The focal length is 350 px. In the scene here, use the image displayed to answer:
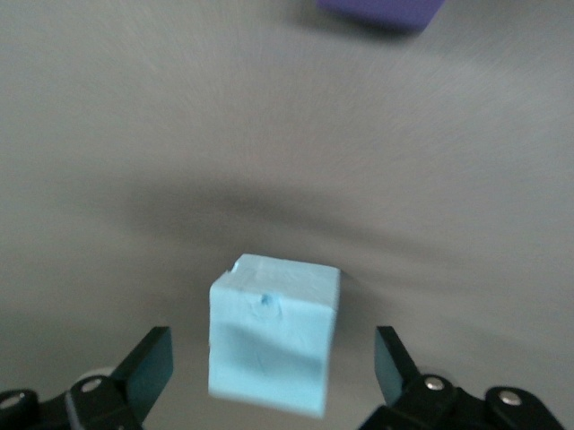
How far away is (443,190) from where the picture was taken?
201 mm

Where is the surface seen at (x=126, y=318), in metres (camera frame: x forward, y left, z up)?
(0.248, 0.117, -0.073)

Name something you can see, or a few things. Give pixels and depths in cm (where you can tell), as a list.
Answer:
- purple block (382,10)
- blue block (273,335): 15.8 cm

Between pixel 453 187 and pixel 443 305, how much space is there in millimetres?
73

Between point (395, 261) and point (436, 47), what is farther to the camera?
point (395, 261)

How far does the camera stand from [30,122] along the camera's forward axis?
0.753 ft

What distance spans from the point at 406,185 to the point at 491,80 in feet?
0.235

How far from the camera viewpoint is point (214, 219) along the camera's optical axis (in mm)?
224

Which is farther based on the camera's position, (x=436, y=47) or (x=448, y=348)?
(x=448, y=348)

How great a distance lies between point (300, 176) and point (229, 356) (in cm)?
10.9

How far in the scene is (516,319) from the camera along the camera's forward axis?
20.9 cm

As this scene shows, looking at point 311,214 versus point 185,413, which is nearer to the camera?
point 311,214

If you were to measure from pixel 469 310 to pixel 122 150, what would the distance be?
0.793 feet

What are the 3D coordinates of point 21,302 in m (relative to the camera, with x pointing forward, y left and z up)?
(0.258, 0.201, -0.065)

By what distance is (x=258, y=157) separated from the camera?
8.38 inches

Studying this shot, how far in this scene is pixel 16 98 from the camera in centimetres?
22.8

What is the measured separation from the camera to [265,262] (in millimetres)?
207

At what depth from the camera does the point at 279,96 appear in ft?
0.670
